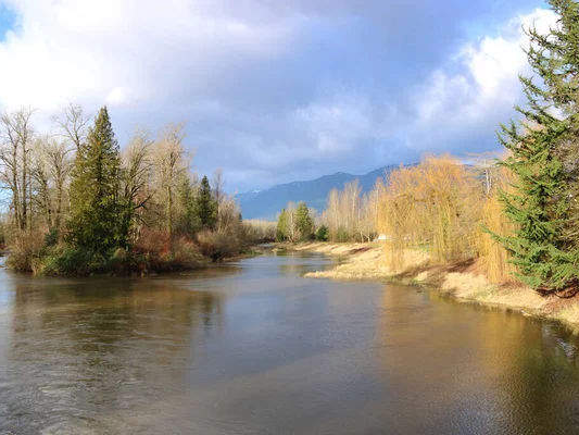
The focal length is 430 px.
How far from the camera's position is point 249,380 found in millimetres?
9954

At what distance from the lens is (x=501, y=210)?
67.5 ft

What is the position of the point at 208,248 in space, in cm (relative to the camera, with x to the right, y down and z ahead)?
(-960, 365, 5098)

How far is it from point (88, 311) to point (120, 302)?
8.59ft

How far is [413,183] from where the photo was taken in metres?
31.3

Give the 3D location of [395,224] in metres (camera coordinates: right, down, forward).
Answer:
(7.51, 0.50, 30.52)

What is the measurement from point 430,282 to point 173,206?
30001 millimetres

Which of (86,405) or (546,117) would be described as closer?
(86,405)

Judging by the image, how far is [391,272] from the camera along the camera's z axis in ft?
107

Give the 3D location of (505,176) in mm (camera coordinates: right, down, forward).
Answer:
(11525, -2171, 23065)

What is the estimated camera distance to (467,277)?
24.6m

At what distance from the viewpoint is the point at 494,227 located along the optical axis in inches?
855

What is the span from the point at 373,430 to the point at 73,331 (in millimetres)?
11408

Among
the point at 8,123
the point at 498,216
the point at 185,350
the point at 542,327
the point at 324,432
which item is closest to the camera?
the point at 324,432

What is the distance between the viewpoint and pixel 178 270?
3951cm

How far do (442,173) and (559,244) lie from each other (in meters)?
13.3

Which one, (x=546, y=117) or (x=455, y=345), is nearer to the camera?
(x=455, y=345)

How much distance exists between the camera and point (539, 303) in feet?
59.6

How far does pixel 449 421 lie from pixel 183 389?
5393mm

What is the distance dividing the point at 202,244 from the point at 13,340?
3719 cm

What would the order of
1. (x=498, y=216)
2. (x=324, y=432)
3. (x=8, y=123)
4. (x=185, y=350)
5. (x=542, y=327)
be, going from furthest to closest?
(x=8, y=123) > (x=498, y=216) > (x=542, y=327) > (x=185, y=350) > (x=324, y=432)

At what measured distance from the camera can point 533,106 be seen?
17661 mm

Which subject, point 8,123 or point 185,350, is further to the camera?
point 8,123
